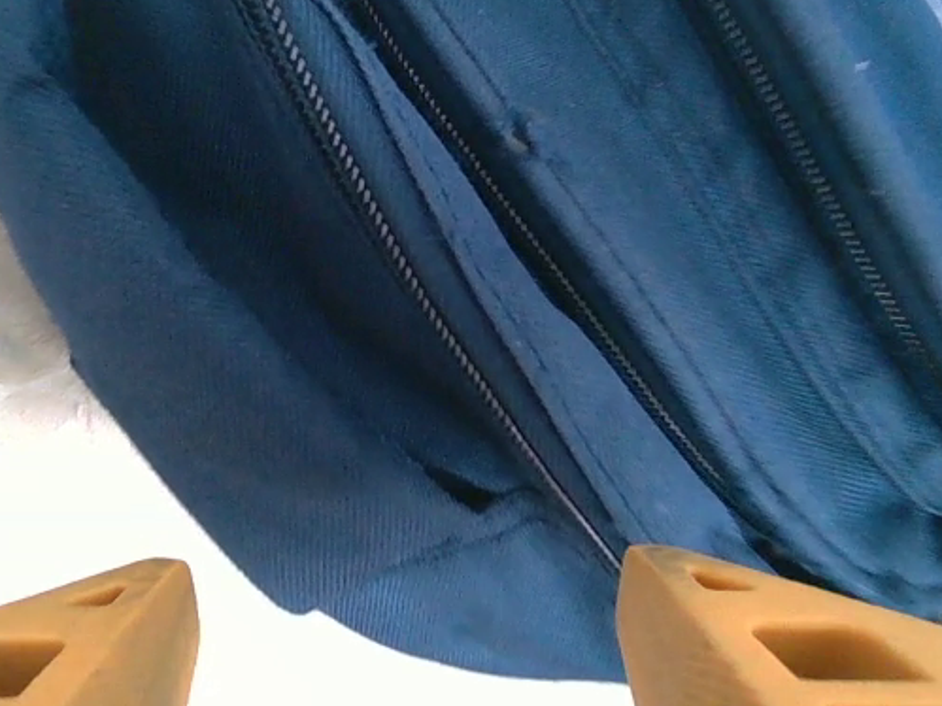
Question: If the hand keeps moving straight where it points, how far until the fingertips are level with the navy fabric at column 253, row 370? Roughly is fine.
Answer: That'd be 3 cm.

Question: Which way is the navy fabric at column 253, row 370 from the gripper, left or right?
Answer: Going by the photo, left.

